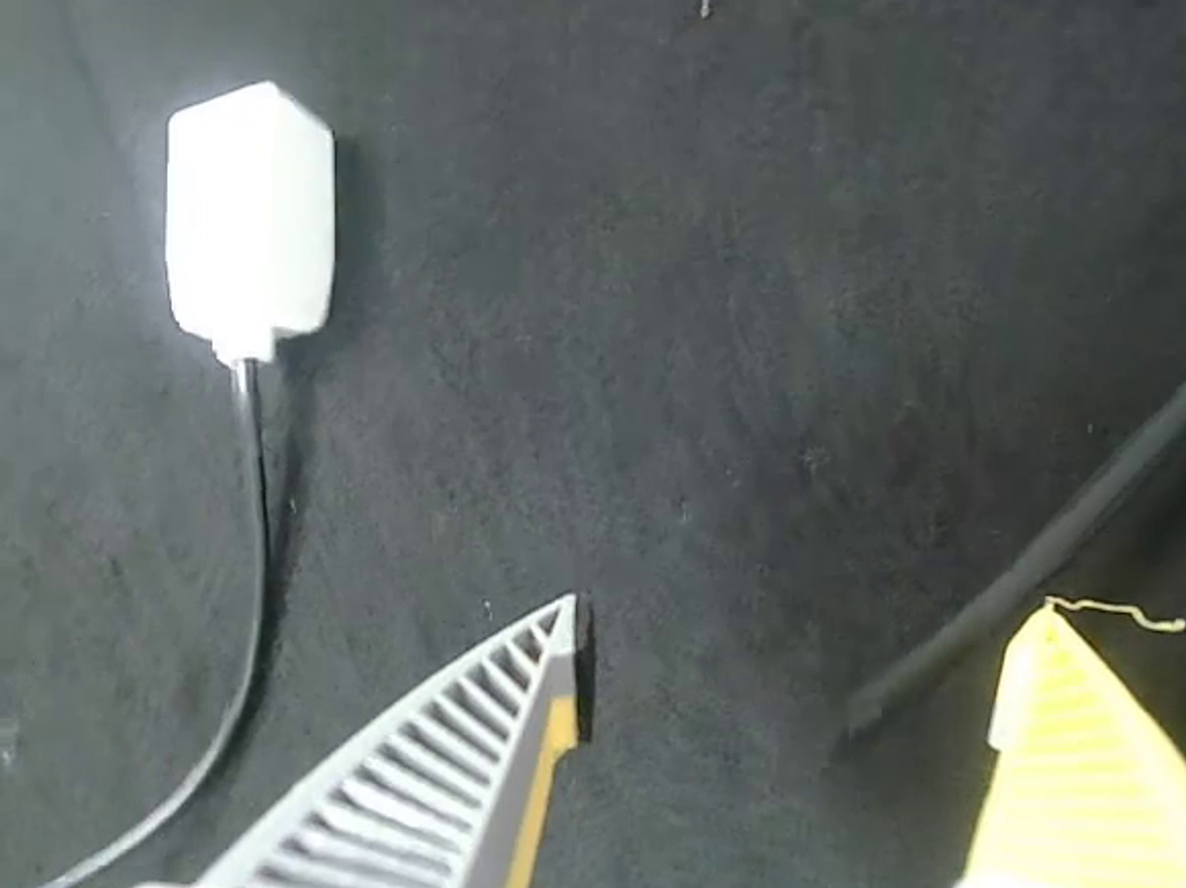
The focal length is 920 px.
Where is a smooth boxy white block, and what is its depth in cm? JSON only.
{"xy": [252, 168], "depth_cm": 24.4}
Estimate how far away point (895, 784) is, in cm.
16.2
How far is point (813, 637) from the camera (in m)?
0.174
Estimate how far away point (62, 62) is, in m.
0.359
